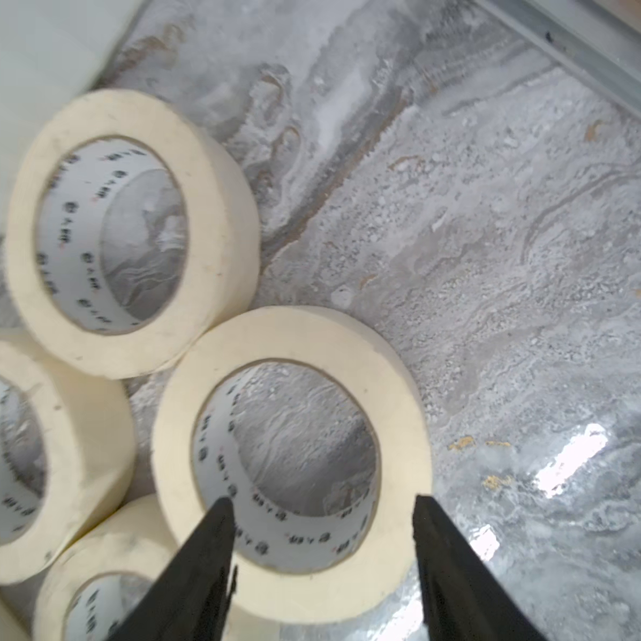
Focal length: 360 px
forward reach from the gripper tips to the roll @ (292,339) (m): 0.057
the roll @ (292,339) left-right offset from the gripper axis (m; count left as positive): 0.015
